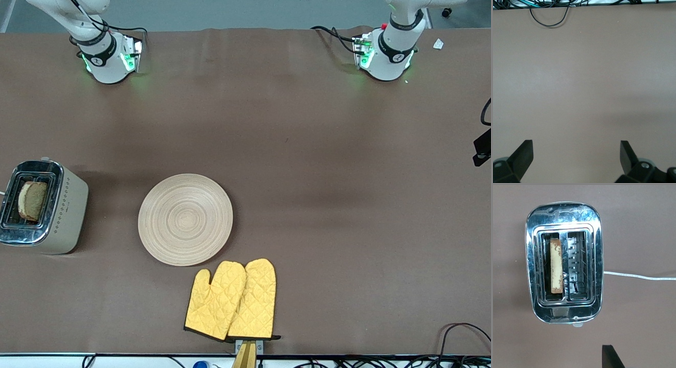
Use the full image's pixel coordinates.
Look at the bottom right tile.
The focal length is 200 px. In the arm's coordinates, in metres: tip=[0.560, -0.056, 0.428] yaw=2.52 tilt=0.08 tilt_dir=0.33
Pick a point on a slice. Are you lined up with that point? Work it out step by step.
Slice: at (555, 266)
Spot straight below the gripper: (555, 286)
Error right in the picture ≈ 0.002 m
Error up in the picture ≈ 0.037 m
Picture right, in the arm's axes = (cos(yaw), sin(yaw)) = (cos(2.52), sin(2.52)) = (-0.813, 0.582)
Picture up, in the arm's axes = (-sin(yaw), cos(yaw)) = (-0.582, -0.813)
Move = error right · picture right + error up · picture up = 0.002 · (-0.813, 0.582) + 0.037 · (-0.582, -0.813) = (-0.023, -0.029) m
Target = tip + move = (0.560, -0.056) + (-0.023, -0.029) = (0.537, -0.085) m
Distance to move = √((-0.023)² + (-0.029)²) = 0.037 m
Lined up (within 0.02 m)? 0.037 ≥ 0.02, so no
